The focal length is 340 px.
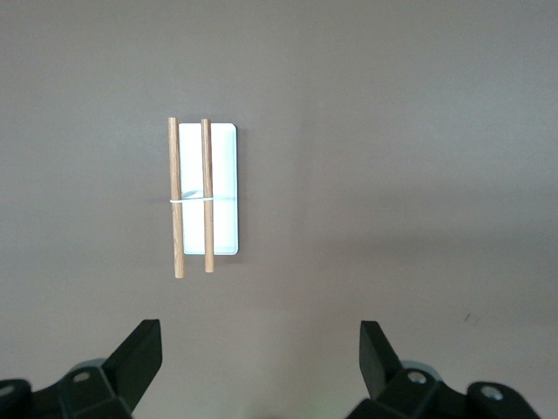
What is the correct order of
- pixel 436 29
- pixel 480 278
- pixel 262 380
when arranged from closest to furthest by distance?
pixel 436 29 → pixel 480 278 → pixel 262 380

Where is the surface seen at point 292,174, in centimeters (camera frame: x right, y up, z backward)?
(2.0, 7.2, -62.1)

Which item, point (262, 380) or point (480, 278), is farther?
point (262, 380)

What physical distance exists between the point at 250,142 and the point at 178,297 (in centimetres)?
33.2

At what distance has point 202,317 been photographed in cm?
67.0

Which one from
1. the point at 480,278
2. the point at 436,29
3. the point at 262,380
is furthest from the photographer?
the point at 262,380

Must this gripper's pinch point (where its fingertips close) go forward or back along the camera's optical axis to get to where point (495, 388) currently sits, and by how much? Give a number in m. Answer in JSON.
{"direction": "back", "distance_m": 0.069}

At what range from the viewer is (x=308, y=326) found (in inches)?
26.26

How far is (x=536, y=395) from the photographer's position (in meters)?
0.68

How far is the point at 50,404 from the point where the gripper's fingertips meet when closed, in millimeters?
87

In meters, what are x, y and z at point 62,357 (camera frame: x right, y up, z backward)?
(-0.453, -0.297, -0.691)

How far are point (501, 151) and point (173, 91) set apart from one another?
23.62 inches

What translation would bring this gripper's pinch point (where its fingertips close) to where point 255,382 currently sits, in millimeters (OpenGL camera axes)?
(-43, -285, -524)

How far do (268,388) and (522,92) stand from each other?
2.404 ft

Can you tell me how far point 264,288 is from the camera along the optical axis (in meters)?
0.66

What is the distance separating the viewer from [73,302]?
0.67 meters

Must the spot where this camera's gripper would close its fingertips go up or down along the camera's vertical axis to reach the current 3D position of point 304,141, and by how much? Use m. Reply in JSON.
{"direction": "up", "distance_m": 0.191}

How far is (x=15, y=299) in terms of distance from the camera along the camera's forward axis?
0.67 metres

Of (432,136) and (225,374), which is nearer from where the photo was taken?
(432,136)

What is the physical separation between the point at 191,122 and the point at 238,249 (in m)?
0.25

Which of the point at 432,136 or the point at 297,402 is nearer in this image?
the point at 432,136

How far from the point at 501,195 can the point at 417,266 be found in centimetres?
20.0

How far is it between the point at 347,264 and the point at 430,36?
42.9cm

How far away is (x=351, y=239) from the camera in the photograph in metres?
0.64

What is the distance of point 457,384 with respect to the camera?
2.225 feet

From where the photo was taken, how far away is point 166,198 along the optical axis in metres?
0.63

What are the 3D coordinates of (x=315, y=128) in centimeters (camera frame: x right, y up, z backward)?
(6.0, 15.2, -60.7)
